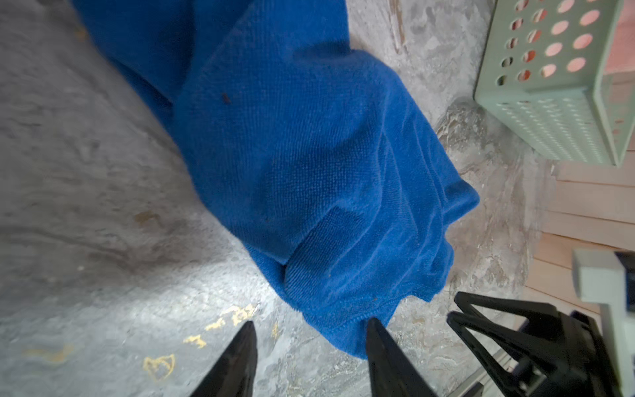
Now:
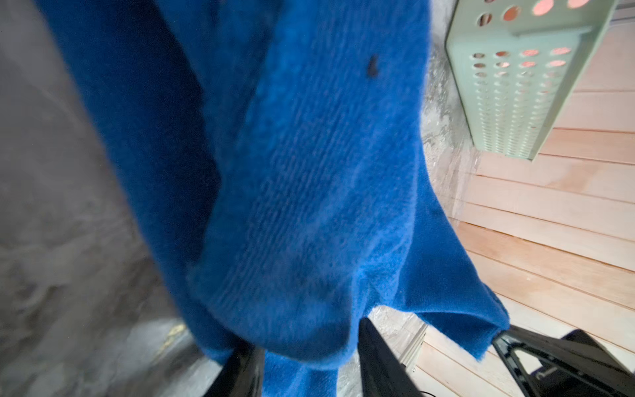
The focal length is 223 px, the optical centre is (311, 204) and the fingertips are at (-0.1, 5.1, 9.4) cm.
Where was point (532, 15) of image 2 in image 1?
[539, 76]
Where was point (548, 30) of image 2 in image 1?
[553, 89]
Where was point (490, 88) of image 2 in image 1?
[528, 119]
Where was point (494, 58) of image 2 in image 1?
[518, 104]
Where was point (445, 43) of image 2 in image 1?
[474, 97]
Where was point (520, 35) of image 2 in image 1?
[531, 92]
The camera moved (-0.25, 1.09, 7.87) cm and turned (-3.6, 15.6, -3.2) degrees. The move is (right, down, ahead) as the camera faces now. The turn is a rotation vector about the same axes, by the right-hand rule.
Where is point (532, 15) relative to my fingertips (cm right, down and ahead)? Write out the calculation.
In image 1: (539, 76)
Lens distortion: small
With the camera's turn undone = (539, 76) rotated by (3.6, -15.6, 3.2) degrees = (450, 94)
Parallax in x = 450 − 532 = -82 px
Pixels from centre = 450 − 311 = 139 px
Depth = (focal length × move right − pixels from centre × move ahead) ÷ parallax = (223 × (-0.25) − 139 × 7.87) ÷ (-82) = (-55.75 − 1093.93) ÷ (-82) = -1149.68 ÷ (-82) = 14.0 cm
Right of the camera ≈ 13.9 cm
Down from the camera ≈ -11.1 cm
Offset = (right, down, depth) − fingertips = (13.9, -11.1, 14.0) − (-0.1, 5.1, 9.4) = (14.0, -16.2, 4.6) cm
Between the fingers? no
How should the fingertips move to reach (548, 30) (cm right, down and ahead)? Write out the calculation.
In image 1: (553, 89)
Lens distortion: small
With the camera's turn undone = (553, 89) rotated by (3.6, -15.6, 3.2) degrees = (458, 107)
Parallax in x = 458 − 548 = -90 px
Pixels from centre = 458 − 311 = 147 px
Depth = (focal length × move right − pixels from centre × move ahead) ÷ parallax = (223 × (-0.25) − 147 × 7.87) ÷ (-90) = (-55.75 − 1156.89) ÷ (-90) = -1212.64 ÷ (-90) = 13.5 cm
Right of the camera ≈ 14.4 cm
Down from the camera ≈ -9.8 cm
Offset = (right, down, depth) − fingertips = (14.4, -9.8, 13.5) − (-0.1, 5.1, 9.4) = (14.5, -14.9, 4.1) cm
Between the fingers? no
